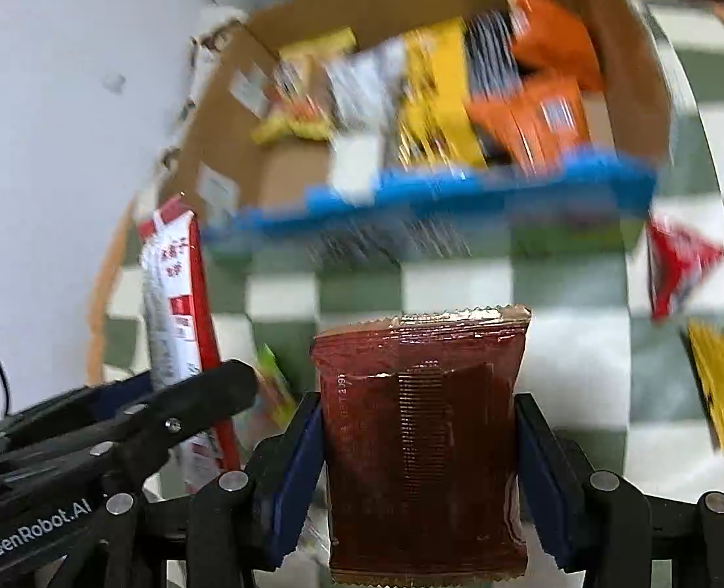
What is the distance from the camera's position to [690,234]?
0.221m

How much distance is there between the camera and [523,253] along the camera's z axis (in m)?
0.294

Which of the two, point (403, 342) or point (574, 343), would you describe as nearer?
point (403, 342)

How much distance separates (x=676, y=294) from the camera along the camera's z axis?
22.6 centimetres

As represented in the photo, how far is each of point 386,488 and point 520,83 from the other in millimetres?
319

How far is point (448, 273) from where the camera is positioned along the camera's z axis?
32.5 centimetres

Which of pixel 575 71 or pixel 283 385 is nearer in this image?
pixel 575 71

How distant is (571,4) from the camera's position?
0.283 meters

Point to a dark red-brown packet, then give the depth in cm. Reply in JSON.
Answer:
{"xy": [424, 443], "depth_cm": 10.4}

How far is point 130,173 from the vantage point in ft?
3.485

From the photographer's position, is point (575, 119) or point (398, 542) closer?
point (398, 542)

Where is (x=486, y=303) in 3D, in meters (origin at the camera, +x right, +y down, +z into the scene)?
(0.095, 0.007, 0.304)

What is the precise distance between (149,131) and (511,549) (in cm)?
139.5

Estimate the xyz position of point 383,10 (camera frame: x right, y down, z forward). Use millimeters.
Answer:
(12, -290, 347)

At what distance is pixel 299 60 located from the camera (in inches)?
16.00

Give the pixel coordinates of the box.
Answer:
[631,49]

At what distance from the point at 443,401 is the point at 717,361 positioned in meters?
0.237

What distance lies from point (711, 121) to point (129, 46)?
5.025ft

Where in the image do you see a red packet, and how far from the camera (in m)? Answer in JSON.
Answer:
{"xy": [677, 266], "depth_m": 0.215}

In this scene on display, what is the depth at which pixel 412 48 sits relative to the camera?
35.4 centimetres
